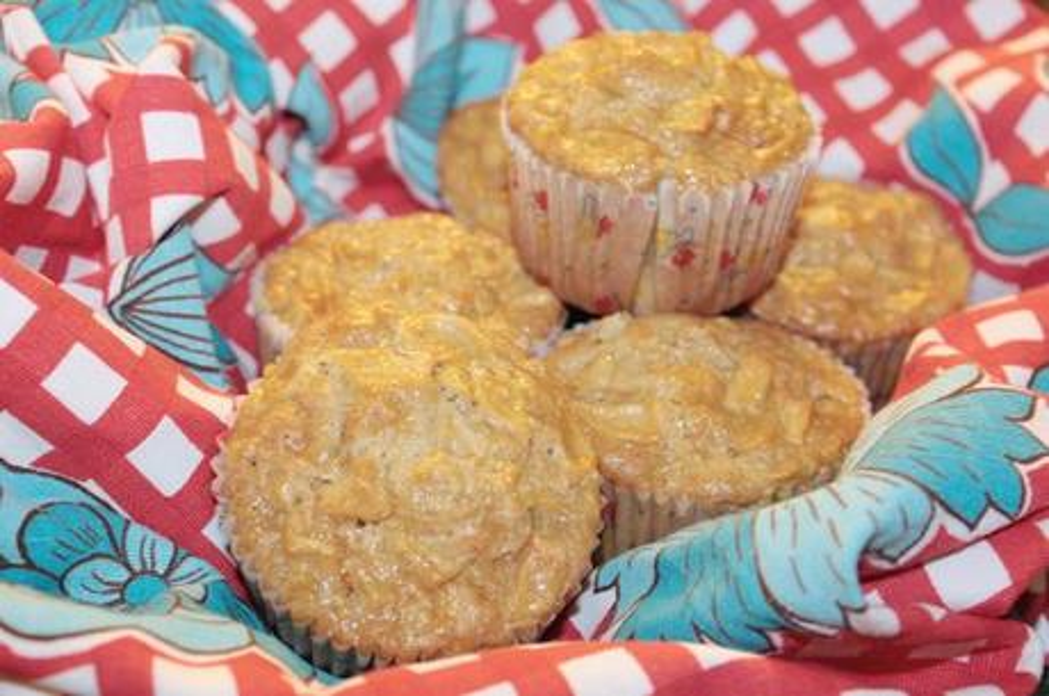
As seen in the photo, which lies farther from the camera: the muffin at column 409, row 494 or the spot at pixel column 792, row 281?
the spot at pixel column 792, row 281

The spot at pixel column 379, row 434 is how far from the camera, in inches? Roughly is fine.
16 in

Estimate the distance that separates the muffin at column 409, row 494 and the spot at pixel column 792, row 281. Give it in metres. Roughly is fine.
0.15 m

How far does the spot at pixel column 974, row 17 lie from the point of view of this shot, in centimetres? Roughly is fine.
56 cm

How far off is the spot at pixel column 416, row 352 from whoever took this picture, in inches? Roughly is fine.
16 in

